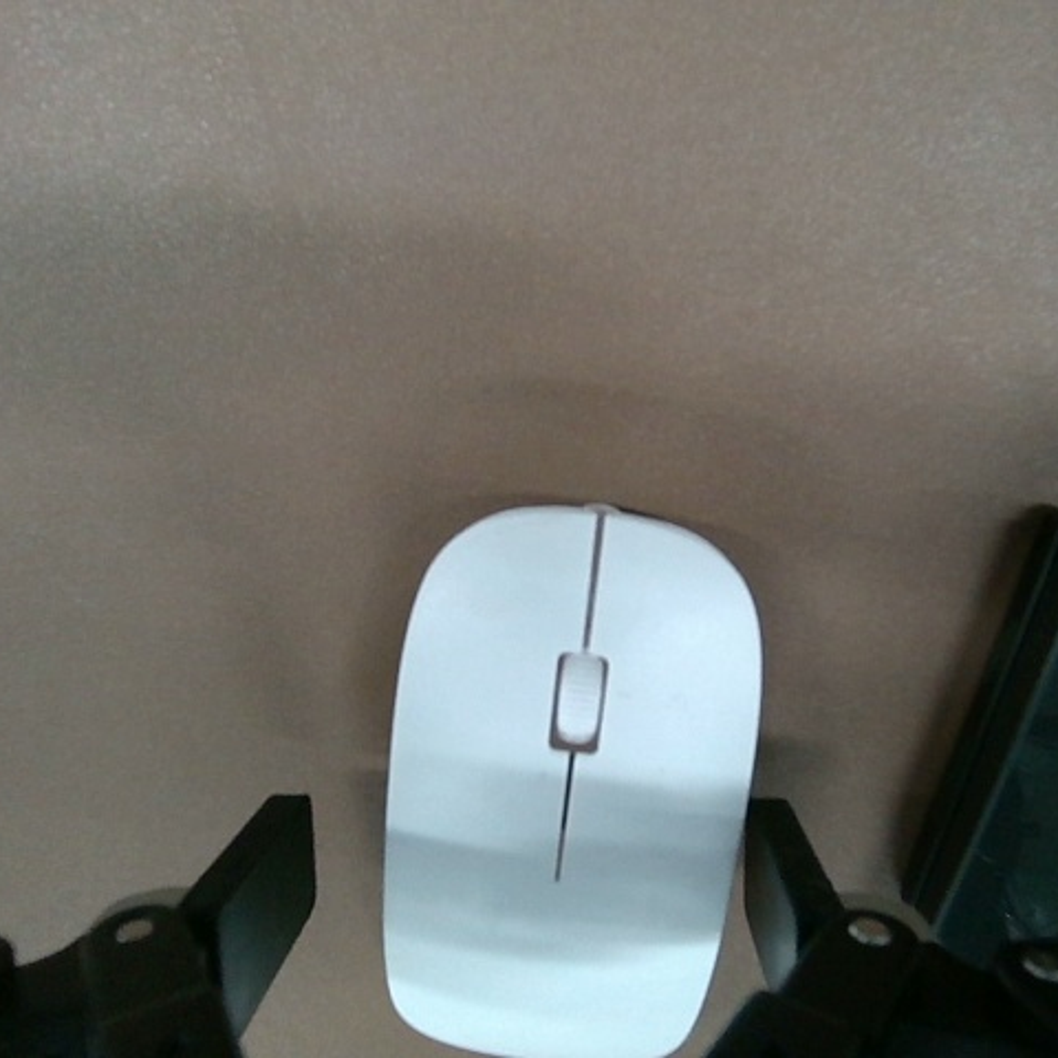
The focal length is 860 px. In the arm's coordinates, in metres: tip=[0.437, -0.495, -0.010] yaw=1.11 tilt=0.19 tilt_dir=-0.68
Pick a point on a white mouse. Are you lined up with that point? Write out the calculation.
White mouse: at (571, 770)
Where the gripper would land: (528, 861)
Gap right in the image ~ 0.010 m
Gap up in the image ~ 0.035 m
Image right, in the arm's axes = (cos(yaw), sin(yaw)) = (cos(1.11), sin(1.11)) = (0.445, 0.896)
Image up, in the arm's axes = (-sin(yaw), cos(yaw)) = (-0.896, 0.445)
Move = gap right * image right + gap up * image up = 0.010 * (0.445, 0.896) + 0.035 * (-0.896, 0.445) = (-0.027, 0.025) m
New position = tip + move = (0.437, -0.495) + (-0.027, 0.025) = (0.410, -0.470) m
Length of the move = sqrt((-0.027)**2 + 0.025**2) = 0.037 m
Lined up (within 0.02 m)? 0.037 >= 0.02, so no
